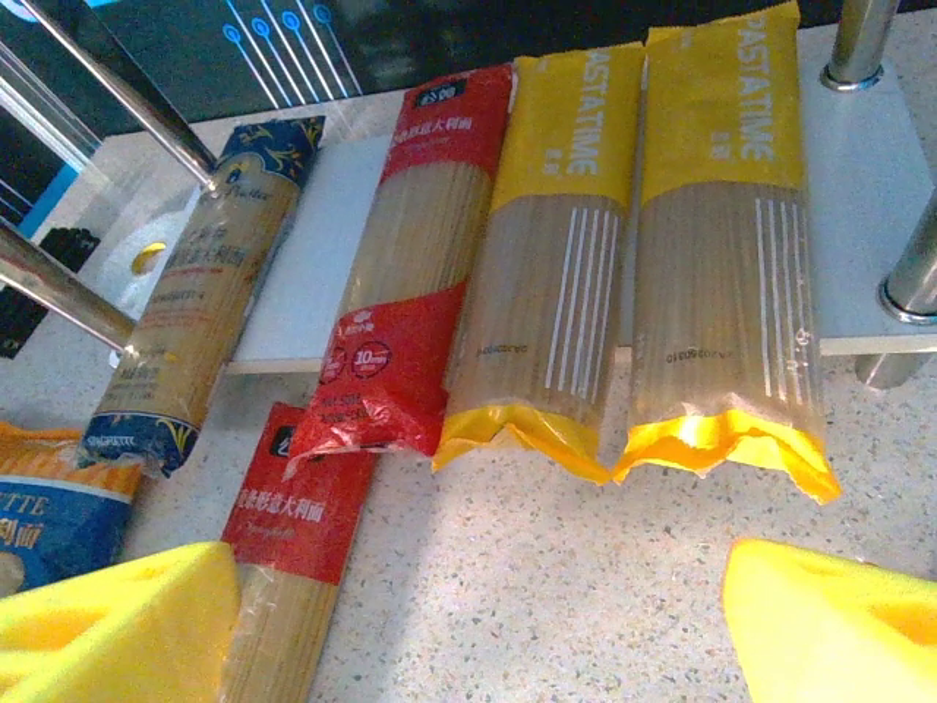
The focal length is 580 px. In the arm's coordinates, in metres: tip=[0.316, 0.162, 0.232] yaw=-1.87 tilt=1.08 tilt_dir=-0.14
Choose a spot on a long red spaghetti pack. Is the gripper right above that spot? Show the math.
Long red spaghetti pack: pixel (378, 399)
Going straight down, the gripper lands at: (613, 682)
Gap right in the image ~ -0.081 m
Gap up in the image ~ 0.110 m
Image right, in the arm's axes = (cos(yaw), sin(yaw)) = (cos(-1.87), sin(-1.87)) = (-0.295, -0.956)
Image up, in the arm's axes = (-sin(yaw), cos(yaw)) = (0.956, -0.295)
Move = gap right * image right + gap up * image up = -0.081 * (-0.295, -0.956) + 0.110 * (0.956, -0.295) = (0.129, 0.045) m
New position = tip + move = (0.316, 0.162) + (0.129, 0.045) = (0.445, 0.207) m
Length of the move = sqrt(0.129**2 + 0.045**2) = 0.137 m
Lined up (within 0.02 m)? 0.137 >= 0.02, so no
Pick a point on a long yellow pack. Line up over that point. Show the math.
Long yellow pack: pixel (529, 372)
Going straight down, the gripper lands at: (613, 682)
Gap right in the image ~ -0.010 m
Gap up in the image ~ 0.112 m
Image right, in the arm's axes = (cos(yaw), sin(yaw)) = (cos(-1.87), sin(-1.87)) = (-0.295, -0.956)
Image up, in the arm's axes = (-sin(yaw), cos(yaw)) = (0.956, -0.295)
Move = gap right * image right + gap up * image up = -0.010 * (-0.295, -0.956) + 0.112 * (0.956, -0.295) = (0.110, -0.023) m
New position = tip + move = (0.316, 0.162) + (0.110, -0.023) = (0.426, 0.139) m
Length of the move = sqrt(0.110**2 + (-0.023)**2) = 0.112 m
Already lined up (within 0.02 m)? 0.112 >= 0.02, so no
